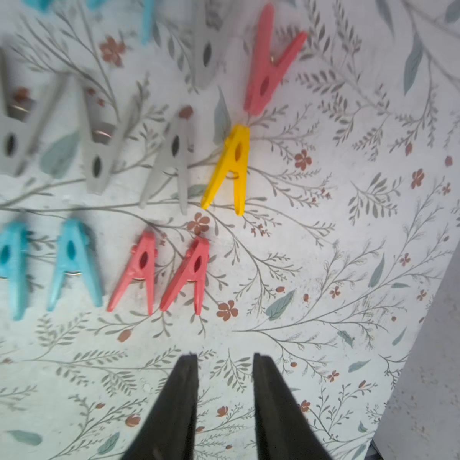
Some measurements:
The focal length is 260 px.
gripper tip distance to the yellow clothespin at pixel 227,166	111 millimetres
